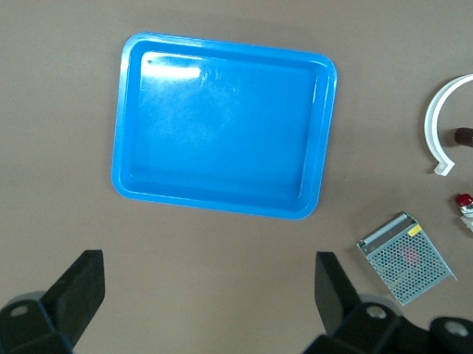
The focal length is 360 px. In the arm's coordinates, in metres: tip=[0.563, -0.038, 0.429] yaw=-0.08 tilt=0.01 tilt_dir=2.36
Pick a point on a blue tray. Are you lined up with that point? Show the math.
Blue tray: at (223, 122)
Where the gripper would land: (227, 151)
Error right in the picture ≈ -0.006 m
Error up in the picture ≈ 0.048 m
Picture right, in the arm's axes = (cos(yaw), sin(yaw)) = (cos(-0.08), sin(-0.08)) = (0.997, -0.080)
Picture up, in the arm's axes = (-sin(yaw), cos(yaw)) = (0.080, 0.997)
Move = error right × picture right + error up × picture up = -0.006 × (0.997, -0.080) + 0.048 × (0.080, 0.997) = (-0.002, 0.048) m
New position = tip + move = (0.563, -0.038) + (-0.002, 0.048) = (0.561, 0.010) m
Length of the move = √((-0.002)² + 0.048²) = 0.048 m
Lined up (within 0.02 m)? 0.048 ≥ 0.02, so no
